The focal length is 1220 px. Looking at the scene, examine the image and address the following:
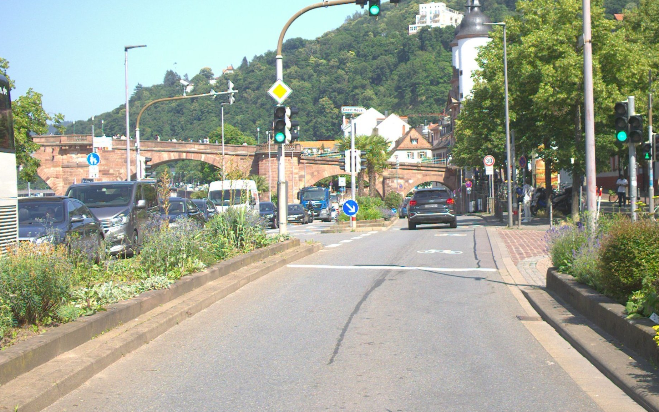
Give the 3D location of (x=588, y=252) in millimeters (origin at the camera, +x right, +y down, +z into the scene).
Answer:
(3182, 561, 14988)

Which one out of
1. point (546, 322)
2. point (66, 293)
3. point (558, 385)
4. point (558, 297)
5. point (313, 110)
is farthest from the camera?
point (313, 110)

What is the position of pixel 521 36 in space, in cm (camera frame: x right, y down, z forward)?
(808, -708, 5142)

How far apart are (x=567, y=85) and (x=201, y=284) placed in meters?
31.0

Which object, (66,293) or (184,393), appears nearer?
(184,393)

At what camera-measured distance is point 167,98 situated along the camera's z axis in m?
48.2

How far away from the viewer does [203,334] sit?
12203 millimetres

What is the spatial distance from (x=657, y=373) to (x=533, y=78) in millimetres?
36258

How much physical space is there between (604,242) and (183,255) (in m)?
5.78

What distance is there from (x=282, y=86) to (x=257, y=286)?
1050cm

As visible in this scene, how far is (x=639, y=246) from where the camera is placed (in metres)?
11.9

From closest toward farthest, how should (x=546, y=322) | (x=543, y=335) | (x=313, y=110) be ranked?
(x=543, y=335), (x=546, y=322), (x=313, y=110)

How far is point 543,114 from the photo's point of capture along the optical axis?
166 feet

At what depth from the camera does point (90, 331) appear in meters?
10.3

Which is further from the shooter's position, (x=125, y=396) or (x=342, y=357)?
(x=342, y=357)

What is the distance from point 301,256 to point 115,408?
49.1ft

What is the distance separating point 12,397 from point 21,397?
6cm

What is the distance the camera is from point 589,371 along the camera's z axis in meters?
10.0

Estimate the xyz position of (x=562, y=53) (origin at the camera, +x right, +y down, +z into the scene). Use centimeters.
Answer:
(830, -537, 4345)

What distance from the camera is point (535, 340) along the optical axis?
12.0 meters

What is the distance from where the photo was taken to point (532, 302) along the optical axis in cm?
1582

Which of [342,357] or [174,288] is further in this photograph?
[174,288]

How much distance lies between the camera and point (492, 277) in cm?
1959
